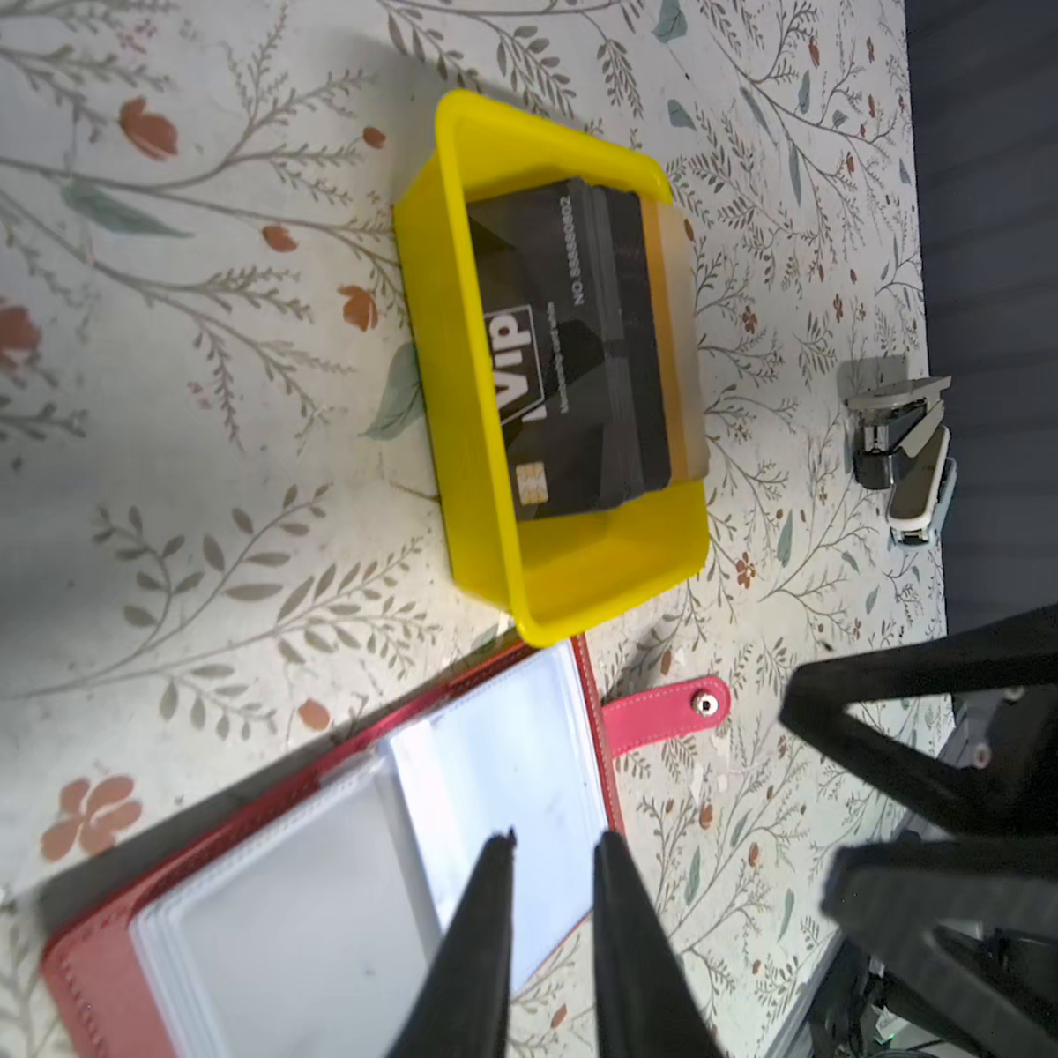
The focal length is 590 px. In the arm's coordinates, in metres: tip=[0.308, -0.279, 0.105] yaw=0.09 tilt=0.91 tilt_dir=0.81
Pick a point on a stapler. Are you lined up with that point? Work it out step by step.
Stapler: pixel (906, 458)
Where the gripper would land if lowered straight down: (324, 755)
Error right in the image ≈ 0.396 m
Error up in the image ≈ 0.121 m
Image right, in the arm's axes = (cos(yaw), sin(yaw)) = (cos(0.09), sin(0.09)) = (0.996, 0.090)
Image up, in the arm's axes = (-sin(yaw), cos(yaw)) = (-0.090, 0.996)
Move = error right * image right + error up * image up = 0.396 * (0.996, 0.090) + 0.121 * (-0.090, 0.996) = (0.384, 0.156) m
Target = tip + move = (0.308, -0.279) + (0.384, 0.156) = (0.692, -0.123) m
Length of the move = sqrt(0.384^2 + 0.156^2) = 0.414 m
Lined up (within 0.02 m)? 0.414 >= 0.02, so no
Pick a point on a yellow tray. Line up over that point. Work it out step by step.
Yellow tray: pixel (438, 366)
Where the gripper would land if lowered straight down: (324, 755)
Error right in the image ≈ 0.021 m
Error up in the image ≈ 0.098 m
Image right, in the arm's axes = (cos(yaw), sin(yaw)) = (cos(0.09), sin(0.09)) = (0.996, 0.090)
Image up, in the arm's axes = (-sin(yaw), cos(yaw)) = (-0.090, 0.996)
Move = error right * image right + error up * image up = 0.021 * (0.996, 0.090) + 0.098 * (-0.090, 0.996) = (0.012, 0.099) m
Target = tip + move = (0.308, -0.279) + (0.012, 0.099) = (0.320, -0.180) m
Length of the move = sqrt(0.012^2 + 0.099^2) = 0.100 m
Lined up before the move (within 0.02 m)? 0.100 >= 0.02, so no
